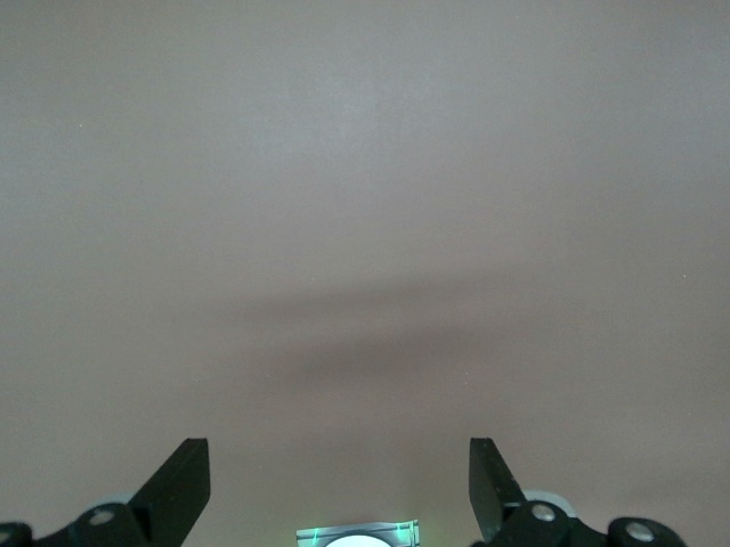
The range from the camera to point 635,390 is 65.7 cm.
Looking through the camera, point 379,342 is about 63.4 cm away.
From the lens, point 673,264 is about 61.6 cm away.
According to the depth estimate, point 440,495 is 68.9 cm from the camera.
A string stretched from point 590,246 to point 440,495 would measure 43.7 cm.
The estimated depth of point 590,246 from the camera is 60.9 cm.
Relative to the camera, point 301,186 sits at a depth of 58.4 cm.
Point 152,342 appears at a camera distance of 62.6 cm.
